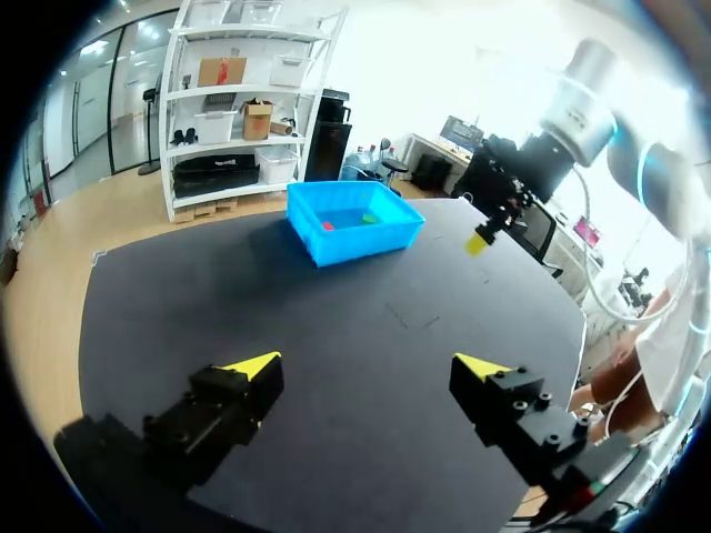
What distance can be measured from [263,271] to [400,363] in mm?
237

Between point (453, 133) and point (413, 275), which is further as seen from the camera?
point (453, 133)

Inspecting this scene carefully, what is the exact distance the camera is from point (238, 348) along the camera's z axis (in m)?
0.236

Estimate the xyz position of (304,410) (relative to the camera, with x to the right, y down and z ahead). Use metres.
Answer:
(-0.065, 0.146, 0.210)

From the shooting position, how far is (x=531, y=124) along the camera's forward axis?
1.994 meters

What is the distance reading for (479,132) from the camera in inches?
92.18

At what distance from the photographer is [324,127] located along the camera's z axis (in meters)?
1.662

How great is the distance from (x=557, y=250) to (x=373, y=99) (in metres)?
2.543

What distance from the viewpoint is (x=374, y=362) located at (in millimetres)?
274

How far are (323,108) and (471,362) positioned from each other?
7.179 ft

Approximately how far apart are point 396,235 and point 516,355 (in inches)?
12.55

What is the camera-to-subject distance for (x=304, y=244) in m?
0.397

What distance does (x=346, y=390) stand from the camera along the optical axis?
0.781 feet

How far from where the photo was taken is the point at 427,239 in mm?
535

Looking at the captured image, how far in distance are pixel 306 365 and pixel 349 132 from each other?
2048 millimetres

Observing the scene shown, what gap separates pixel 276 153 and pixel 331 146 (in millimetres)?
490

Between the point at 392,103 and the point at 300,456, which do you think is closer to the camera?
the point at 300,456

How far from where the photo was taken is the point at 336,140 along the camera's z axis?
1804 millimetres

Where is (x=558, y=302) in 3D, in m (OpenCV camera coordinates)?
(0.591, 0.095, 0.536)

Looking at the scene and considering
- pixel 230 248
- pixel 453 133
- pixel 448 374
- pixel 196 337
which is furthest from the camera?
pixel 453 133

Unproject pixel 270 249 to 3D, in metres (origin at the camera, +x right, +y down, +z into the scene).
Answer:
(-0.161, -0.038, 0.370)

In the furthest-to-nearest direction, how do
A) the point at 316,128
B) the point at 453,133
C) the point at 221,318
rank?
the point at 453,133
the point at 316,128
the point at 221,318

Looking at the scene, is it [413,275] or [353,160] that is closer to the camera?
[413,275]
